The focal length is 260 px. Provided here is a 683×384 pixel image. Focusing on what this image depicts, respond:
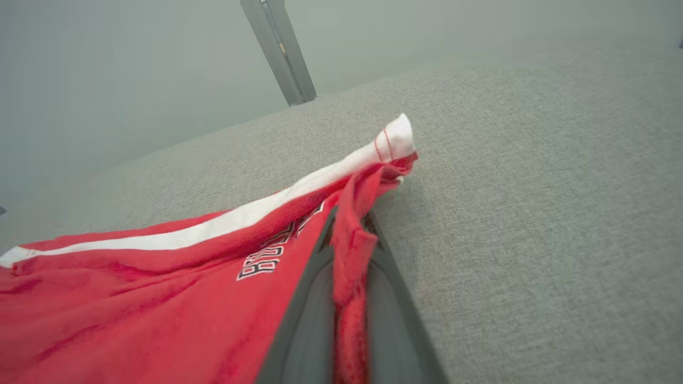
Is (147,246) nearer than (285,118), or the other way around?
(147,246)

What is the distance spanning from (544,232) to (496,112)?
0.377ft

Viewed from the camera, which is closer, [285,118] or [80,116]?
[285,118]

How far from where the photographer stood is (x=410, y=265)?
0.145 m

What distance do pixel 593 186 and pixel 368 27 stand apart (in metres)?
0.519

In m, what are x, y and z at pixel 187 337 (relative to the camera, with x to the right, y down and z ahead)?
(-0.071, 0.068, 0.119)

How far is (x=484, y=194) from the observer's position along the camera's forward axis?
163 millimetres

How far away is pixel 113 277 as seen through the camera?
0.165m

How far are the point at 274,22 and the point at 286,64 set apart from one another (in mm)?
82

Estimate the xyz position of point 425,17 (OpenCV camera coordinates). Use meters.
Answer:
(0.172, -0.354, 0.534)

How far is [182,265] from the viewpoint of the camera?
0.155m

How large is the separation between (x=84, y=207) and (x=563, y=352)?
1.453 feet

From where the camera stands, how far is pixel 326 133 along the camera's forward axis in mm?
257

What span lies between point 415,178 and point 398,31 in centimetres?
49.0

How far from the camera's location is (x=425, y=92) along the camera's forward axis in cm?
26.7

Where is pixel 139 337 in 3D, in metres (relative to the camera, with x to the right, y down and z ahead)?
(-0.098, 0.072, 0.124)

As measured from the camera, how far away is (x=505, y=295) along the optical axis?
0.124 metres

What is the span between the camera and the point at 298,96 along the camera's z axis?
0.625 metres

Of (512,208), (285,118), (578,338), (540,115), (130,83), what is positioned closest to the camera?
(578,338)

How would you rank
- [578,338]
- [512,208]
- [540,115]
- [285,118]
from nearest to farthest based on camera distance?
[578,338]
[512,208]
[540,115]
[285,118]

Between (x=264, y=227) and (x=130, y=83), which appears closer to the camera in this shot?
(x=264, y=227)

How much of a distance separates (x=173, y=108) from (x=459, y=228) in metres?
0.680

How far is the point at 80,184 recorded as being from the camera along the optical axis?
1.182ft
